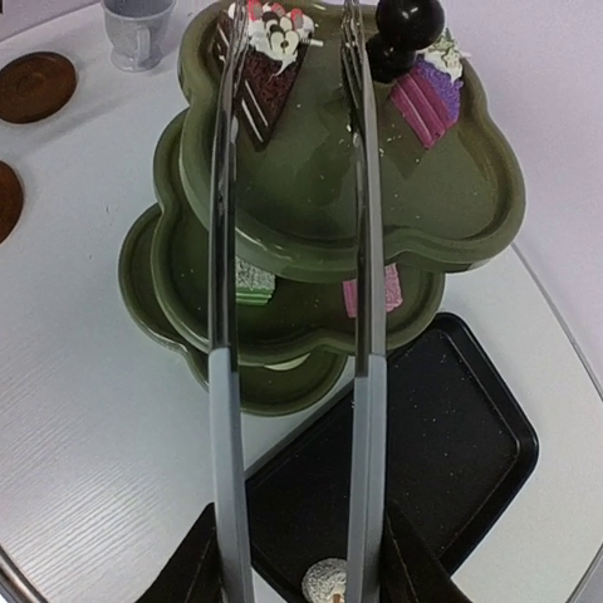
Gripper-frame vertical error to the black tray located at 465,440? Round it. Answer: Down 10in.
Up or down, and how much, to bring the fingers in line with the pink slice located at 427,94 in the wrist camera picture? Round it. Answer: Up 4in.
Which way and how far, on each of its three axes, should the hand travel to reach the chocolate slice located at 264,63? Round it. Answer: Left 1in, up 4in, forward 6in.
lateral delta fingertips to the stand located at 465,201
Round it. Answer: Right 3in.
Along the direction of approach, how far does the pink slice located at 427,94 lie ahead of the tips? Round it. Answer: Around 6in.
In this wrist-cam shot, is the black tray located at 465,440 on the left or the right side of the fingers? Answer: Right.
